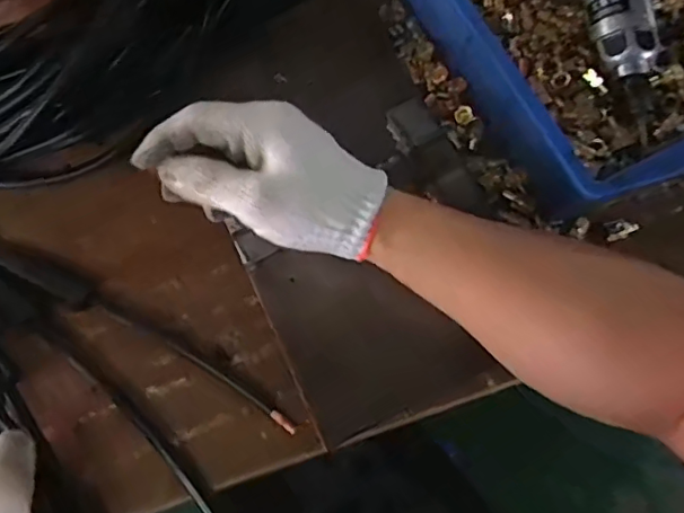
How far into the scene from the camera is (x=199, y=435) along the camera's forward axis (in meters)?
0.428

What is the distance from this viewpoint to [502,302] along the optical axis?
380mm

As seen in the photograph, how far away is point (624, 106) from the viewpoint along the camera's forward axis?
42.9 centimetres

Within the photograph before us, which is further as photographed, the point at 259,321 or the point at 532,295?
the point at 259,321

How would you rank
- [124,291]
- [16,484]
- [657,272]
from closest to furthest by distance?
[16,484], [657,272], [124,291]

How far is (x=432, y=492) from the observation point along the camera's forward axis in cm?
53.4

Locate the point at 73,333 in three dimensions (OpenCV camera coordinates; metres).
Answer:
(-0.187, 0.053, 0.432)

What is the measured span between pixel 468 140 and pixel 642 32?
13.4 centimetres

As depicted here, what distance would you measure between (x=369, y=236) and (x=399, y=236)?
18 mm

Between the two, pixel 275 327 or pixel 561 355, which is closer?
pixel 561 355

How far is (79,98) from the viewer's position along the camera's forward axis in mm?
443

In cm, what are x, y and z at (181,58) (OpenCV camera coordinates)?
(-12.3, -15.1, 45.8)

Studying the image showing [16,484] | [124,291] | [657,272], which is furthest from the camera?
[124,291]

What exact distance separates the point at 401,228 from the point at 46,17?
0.300 meters

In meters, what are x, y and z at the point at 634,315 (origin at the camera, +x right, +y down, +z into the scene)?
(0.173, 0.033, 0.395)

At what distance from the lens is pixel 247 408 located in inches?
17.11

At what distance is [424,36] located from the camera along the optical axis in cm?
49.1

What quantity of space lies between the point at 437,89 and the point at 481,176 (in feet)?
0.254

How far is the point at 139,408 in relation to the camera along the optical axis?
42.7cm

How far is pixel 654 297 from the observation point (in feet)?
1.310

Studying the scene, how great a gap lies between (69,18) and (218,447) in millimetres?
317

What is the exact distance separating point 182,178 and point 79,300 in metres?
0.139

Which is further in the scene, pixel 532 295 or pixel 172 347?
pixel 172 347
